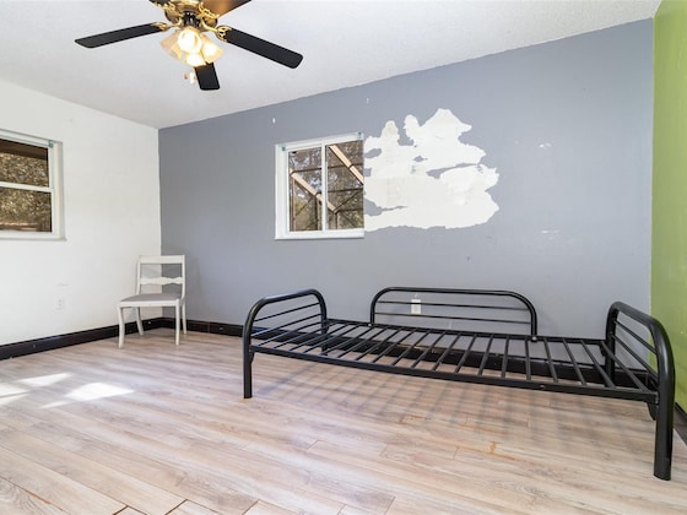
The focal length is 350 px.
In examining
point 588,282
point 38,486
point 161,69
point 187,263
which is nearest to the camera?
point 38,486

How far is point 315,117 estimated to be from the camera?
299 centimetres

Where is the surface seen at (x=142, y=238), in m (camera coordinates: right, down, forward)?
(-2.15, -0.20, 3.69)

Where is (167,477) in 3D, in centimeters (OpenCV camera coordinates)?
(-64, 80, 125)

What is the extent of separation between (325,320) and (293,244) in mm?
835

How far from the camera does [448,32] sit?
212 centimetres

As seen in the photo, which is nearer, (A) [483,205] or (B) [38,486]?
(B) [38,486]

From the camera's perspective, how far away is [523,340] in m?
2.26

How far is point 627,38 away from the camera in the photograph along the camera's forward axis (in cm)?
206

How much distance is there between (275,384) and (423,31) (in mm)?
2338

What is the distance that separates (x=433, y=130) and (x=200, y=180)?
7.82ft

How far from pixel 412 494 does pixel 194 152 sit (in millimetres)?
3582

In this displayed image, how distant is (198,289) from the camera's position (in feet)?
11.8

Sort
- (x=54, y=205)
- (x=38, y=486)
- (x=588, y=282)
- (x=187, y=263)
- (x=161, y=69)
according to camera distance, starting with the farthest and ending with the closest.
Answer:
1. (x=187, y=263)
2. (x=54, y=205)
3. (x=161, y=69)
4. (x=588, y=282)
5. (x=38, y=486)

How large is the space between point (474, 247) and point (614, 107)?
1129 mm

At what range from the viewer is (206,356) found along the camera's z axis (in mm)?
2759

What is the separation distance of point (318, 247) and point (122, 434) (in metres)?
1.87

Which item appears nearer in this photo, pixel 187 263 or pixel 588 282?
pixel 588 282

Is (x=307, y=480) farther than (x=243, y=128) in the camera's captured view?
No

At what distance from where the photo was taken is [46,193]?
301 centimetres

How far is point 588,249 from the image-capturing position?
7.06 feet

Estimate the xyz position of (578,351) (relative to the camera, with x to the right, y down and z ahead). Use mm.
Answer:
(1467, 587, 2203)

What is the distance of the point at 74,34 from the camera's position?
2.10 meters
